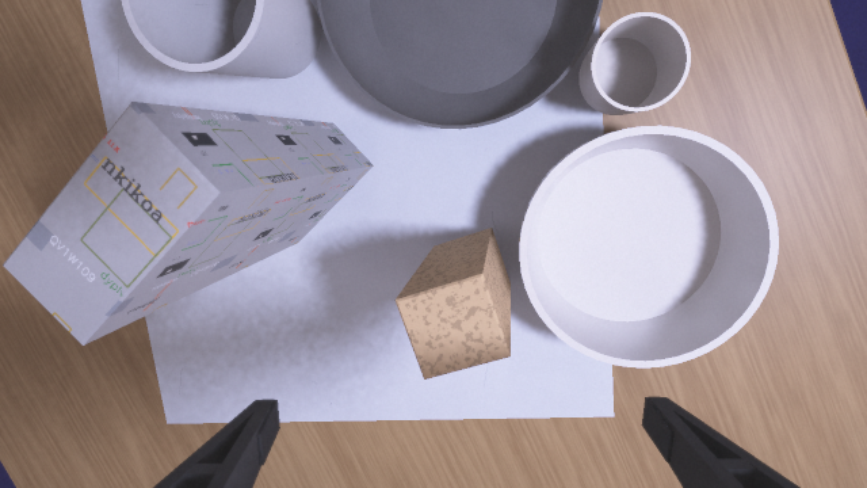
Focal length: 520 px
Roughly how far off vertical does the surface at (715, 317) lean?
5 degrees.
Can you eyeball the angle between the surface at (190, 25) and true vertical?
4 degrees.
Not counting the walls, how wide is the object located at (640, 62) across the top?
1.4 in.
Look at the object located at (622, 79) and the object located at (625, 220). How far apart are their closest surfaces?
0.2 in.
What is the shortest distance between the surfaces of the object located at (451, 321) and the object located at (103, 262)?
2.1 in.
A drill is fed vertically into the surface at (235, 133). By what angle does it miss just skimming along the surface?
0 degrees.
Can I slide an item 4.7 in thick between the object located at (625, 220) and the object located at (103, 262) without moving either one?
No.
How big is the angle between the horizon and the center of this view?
76 degrees.
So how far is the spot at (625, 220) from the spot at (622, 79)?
2.6 in.
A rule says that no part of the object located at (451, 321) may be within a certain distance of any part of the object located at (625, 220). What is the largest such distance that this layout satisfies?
0.3 in.
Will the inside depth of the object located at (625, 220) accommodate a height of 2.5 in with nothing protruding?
No.
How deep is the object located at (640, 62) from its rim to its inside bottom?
1.6 in.
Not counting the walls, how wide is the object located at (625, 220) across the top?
3.9 in.
